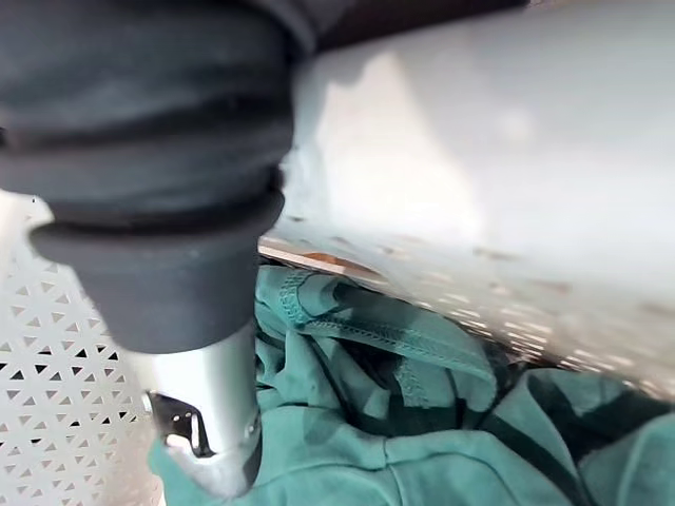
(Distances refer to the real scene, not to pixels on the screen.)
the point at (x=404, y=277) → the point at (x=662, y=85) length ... 2.6 inches
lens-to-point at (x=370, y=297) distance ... 5.8 inches
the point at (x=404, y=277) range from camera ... 3.7 inches
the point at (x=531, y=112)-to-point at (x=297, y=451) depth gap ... 3.7 inches
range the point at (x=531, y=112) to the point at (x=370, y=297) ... 4.5 inches
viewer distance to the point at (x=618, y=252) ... 1.7 inches
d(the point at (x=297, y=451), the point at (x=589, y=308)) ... 4.6 inches
